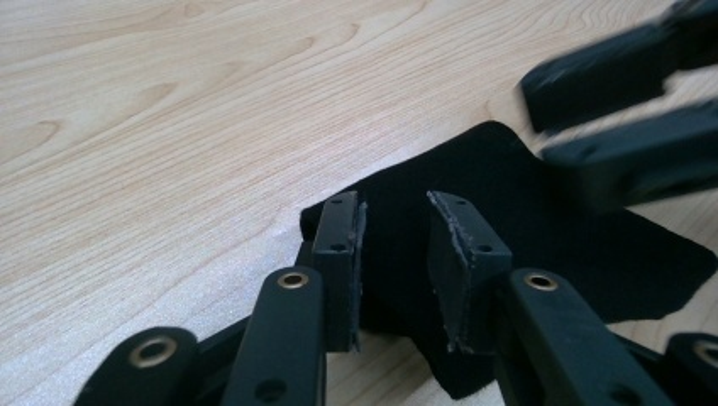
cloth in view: yes
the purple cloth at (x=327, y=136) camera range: can't see any purple cloth
